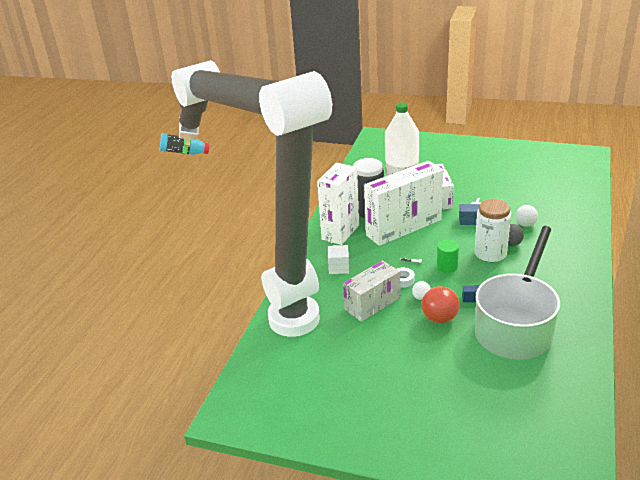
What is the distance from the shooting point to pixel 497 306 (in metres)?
1.626

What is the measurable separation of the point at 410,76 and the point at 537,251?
315.5 centimetres

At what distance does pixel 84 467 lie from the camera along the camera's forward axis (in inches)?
93.84

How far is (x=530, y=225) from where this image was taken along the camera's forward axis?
6.144 feet

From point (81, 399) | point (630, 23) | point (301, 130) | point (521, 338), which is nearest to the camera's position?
point (301, 130)

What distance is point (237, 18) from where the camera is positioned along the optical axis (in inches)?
183.80

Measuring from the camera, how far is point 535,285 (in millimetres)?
1571

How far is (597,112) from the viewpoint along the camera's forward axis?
14.057 feet

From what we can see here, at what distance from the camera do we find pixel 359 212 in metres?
1.969

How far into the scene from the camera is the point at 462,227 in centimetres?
191.0

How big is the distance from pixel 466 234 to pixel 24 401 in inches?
69.38

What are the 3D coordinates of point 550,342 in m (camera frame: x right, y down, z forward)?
(0.485, 0.215, 1.515)

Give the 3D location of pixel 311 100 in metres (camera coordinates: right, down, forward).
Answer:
(-0.014, -0.235, 1.216)

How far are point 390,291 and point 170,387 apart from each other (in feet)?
4.282

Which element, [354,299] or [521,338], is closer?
[521,338]

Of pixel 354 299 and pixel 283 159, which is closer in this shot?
pixel 283 159

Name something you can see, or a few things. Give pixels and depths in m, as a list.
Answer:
- bottle (179, 145): 1.872 m

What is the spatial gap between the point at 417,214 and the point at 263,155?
2.332 m
